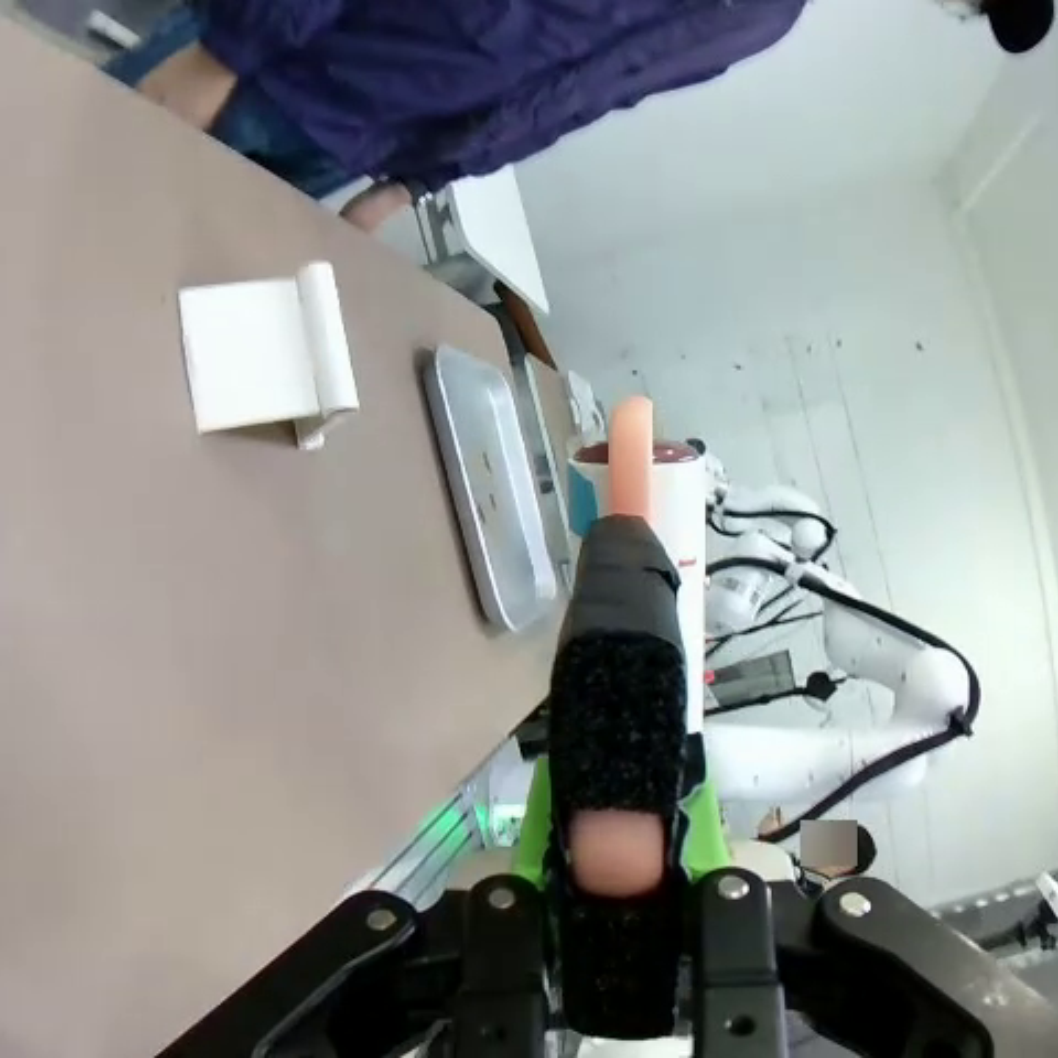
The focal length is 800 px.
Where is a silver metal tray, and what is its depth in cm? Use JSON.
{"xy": [470, 395], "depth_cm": 107.8}
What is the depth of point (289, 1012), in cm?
7.6
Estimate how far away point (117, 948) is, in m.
0.31
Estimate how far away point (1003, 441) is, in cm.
344.4
